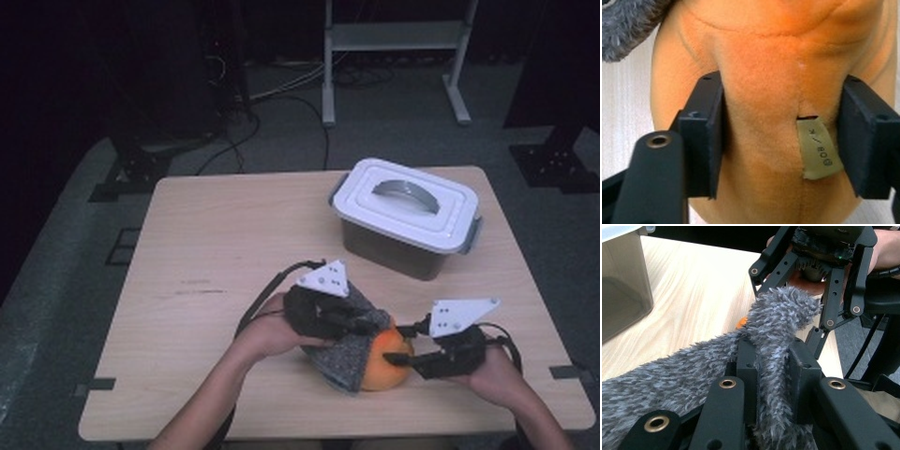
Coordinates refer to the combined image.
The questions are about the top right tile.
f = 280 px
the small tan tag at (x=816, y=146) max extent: 0.7 inches
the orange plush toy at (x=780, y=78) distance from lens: 3.0 inches
